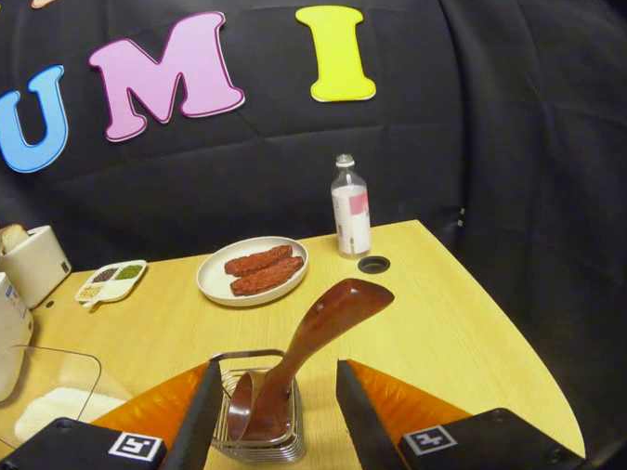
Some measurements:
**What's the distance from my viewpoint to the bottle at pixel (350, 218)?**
483 mm.

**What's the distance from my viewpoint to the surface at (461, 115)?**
697 mm.

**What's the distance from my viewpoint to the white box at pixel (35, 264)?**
475 mm.

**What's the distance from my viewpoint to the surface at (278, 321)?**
392 mm.

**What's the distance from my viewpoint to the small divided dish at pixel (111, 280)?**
533 mm.

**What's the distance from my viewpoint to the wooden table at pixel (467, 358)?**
273 mm.

